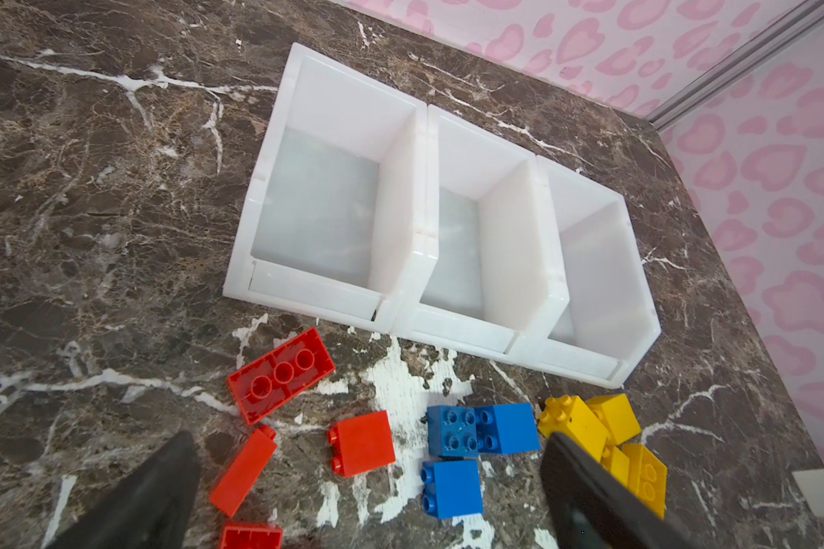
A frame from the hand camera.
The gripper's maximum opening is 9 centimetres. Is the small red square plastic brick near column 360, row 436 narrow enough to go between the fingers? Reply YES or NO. YES
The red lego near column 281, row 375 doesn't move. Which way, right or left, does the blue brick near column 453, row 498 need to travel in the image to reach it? left
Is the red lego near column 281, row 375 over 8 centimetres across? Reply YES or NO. NO
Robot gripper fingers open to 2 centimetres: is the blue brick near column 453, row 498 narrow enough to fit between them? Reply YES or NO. NO
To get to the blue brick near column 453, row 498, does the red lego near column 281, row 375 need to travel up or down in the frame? down
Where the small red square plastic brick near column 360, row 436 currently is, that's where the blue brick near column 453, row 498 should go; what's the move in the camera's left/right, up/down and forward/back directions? 6.5 centimetres left, 4.5 centimetres up and 0.7 centimetres back
